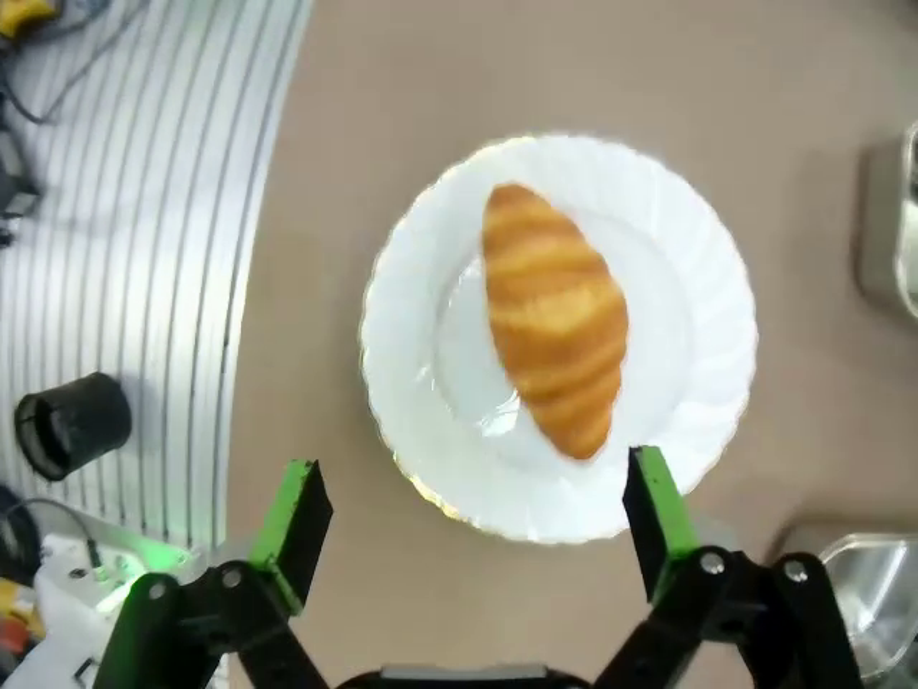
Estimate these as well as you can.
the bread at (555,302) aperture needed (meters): 0.067
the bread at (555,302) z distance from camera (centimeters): 23.1
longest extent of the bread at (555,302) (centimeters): 13.0
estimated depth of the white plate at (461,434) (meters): 0.283
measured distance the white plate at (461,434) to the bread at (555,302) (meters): 0.095
